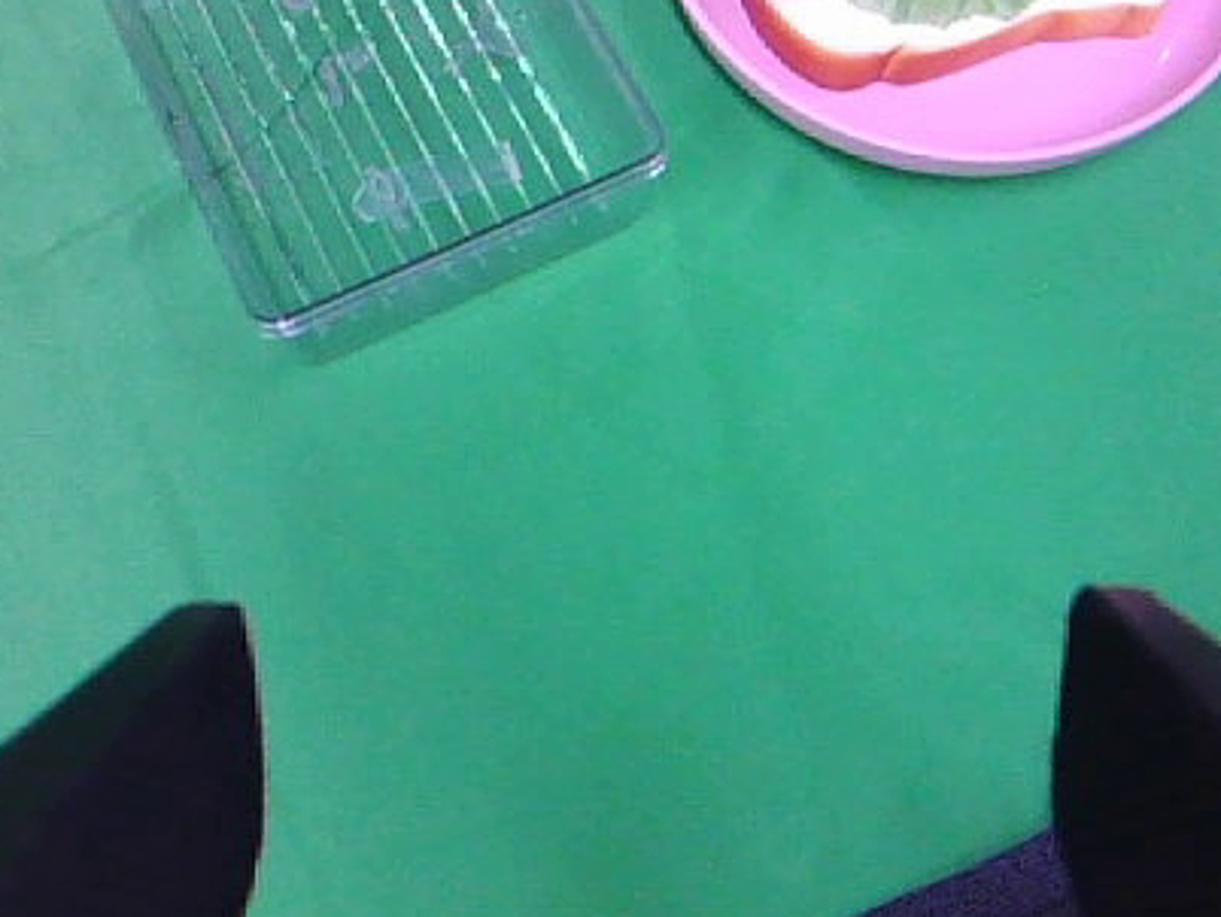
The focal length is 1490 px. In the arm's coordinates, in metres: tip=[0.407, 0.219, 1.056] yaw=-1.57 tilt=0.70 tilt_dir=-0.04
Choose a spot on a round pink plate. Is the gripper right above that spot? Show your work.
Round pink plate: pixel (1040, 107)
Where the gripper would land: (587, 791)
Error right in the picture ≈ 0.148 m
Error up in the picture ≈ 0.221 m
Picture right, in the arm's axes = (cos(yaw), sin(yaw)) = (cos(-1.57), sin(-1.57)) = (0.001, -1.000)
Picture up, in the arm's axes = (-sin(yaw), cos(yaw)) = (1.000, 0.001)
Move = error right · picture right + error up · picture up = 0.148 · (0.001, -1.000) + 0.221 · (1.000, 0.001) = (0.221, -0.148) m
Goal = tip + move = (0.407, 0.219) + (0.221, -0.148) = (0.628, 0.071) m
Length of the move = √(0.221² + (-0.148)²) = 0.266 m
Lined up (within 0.02 m)? 0.266 ≥ 0.02, so no
